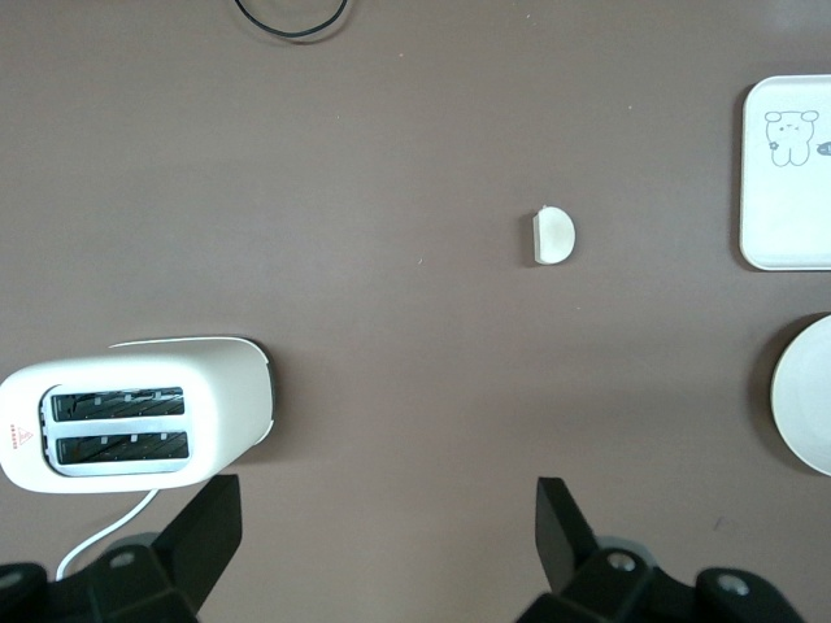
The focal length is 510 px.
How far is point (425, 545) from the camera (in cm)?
62.5
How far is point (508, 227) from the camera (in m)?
0.60
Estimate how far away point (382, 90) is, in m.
0.60
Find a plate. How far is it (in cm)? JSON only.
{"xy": [800, 392], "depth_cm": 58.8}
